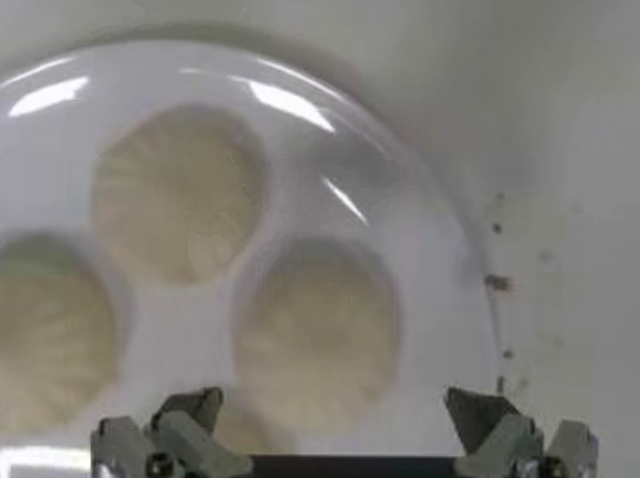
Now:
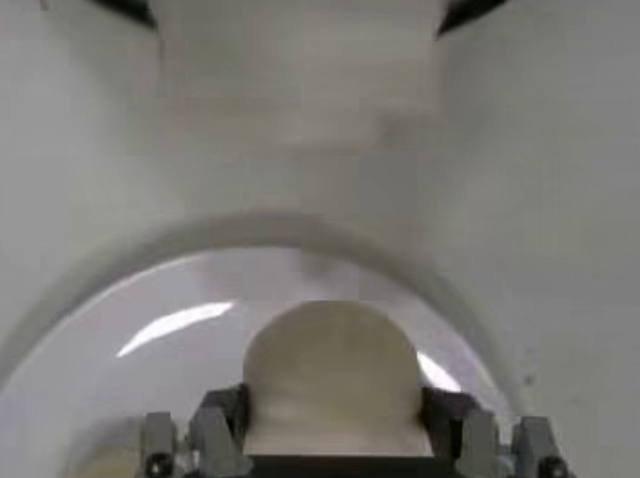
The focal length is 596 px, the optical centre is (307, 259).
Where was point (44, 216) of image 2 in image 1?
out of view
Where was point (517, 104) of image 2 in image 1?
out of view
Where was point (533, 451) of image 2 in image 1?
on the gripper
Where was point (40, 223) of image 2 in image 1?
out of view
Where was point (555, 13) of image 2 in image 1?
out of view
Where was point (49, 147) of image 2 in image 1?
out of view
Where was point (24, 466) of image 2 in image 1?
out of view
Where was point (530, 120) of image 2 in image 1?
out of view
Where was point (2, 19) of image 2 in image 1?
out of view
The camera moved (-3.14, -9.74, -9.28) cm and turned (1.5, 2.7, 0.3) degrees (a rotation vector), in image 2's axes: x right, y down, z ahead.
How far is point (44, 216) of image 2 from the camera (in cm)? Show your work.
In image 1: out of view, so can't triangulate
Estimated depth: about 37.4 cm
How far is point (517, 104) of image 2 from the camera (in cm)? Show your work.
In image 1: out of view, so can't triangulate
Estimated depth: about 42.9 cm
